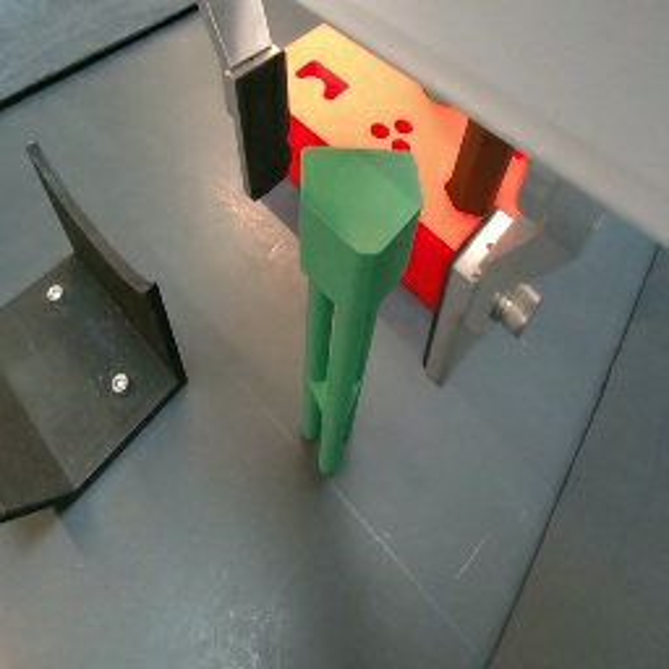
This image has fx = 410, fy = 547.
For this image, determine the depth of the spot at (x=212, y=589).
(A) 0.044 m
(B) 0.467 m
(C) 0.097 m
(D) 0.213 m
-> (D) 0.213 m
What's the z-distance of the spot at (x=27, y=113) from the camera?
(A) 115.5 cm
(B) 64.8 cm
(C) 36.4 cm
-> (C) 36.4 cm
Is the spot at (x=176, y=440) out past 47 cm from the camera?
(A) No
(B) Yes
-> (A) No
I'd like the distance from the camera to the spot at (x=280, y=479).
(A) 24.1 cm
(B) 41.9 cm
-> (A) 24.1 cm
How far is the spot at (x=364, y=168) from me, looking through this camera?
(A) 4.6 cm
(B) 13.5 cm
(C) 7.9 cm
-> (B) 13.5 cm
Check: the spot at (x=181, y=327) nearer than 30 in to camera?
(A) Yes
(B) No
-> (A) Yes
